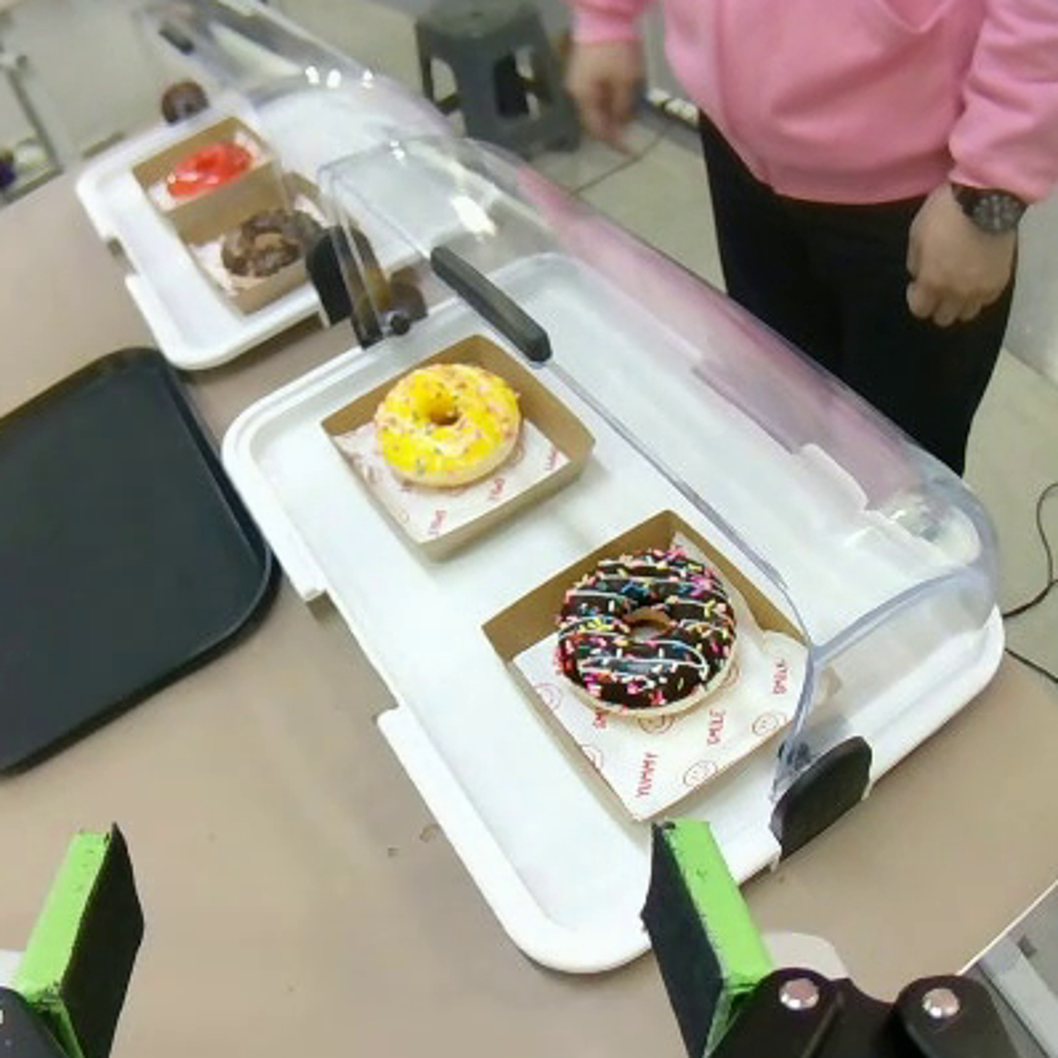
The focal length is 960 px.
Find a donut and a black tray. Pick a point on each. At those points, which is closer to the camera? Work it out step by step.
Donut: pixel (649, 618), depth ≈ 48.4 cm
Black tray: pixel (89, 556), depth ≈ 66.3 cm
Depths: 48.4 < 66.3
Closer to the camera: donut
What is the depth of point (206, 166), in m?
0.915
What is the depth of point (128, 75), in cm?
326.1
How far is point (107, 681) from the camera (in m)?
0.591
